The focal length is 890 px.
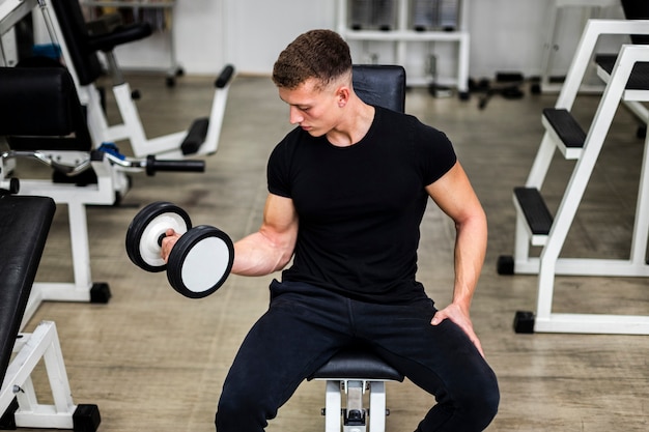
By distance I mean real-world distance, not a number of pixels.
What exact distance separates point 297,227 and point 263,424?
456 mm

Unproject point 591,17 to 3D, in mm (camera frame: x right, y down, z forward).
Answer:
(1569, -1170, 5211)

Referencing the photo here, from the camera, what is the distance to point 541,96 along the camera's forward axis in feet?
17.1

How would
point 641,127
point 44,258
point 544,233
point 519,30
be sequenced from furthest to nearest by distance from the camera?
point 519,30 → point 641,127 → point 44,258 → point 544,233

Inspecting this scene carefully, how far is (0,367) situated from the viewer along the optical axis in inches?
66.6

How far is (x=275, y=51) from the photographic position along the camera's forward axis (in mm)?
5688

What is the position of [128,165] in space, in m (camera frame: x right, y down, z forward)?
(-0.60, -0.16, 2.71)

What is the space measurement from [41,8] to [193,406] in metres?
1.35

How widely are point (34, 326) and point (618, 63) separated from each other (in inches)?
73.2

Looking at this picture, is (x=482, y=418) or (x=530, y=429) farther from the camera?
(x=530, y=429)

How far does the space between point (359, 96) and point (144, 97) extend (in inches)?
131

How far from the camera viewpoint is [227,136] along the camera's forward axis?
4488 mm

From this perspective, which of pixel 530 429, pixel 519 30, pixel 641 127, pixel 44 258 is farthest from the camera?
pixel 519 30

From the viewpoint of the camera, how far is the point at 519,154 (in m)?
4.22

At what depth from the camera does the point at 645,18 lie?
268 cm

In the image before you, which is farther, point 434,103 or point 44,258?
point 434,103

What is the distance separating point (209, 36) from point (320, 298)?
4.11m

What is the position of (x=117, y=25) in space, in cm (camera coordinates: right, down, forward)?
(-90, -83, 388)

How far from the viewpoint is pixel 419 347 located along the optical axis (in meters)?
1.73

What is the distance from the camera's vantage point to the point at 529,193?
2904 millimetres

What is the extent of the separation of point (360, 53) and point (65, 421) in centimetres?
384

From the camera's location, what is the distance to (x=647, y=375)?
244 cm

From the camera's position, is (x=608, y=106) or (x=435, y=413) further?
(x=608, y=106)
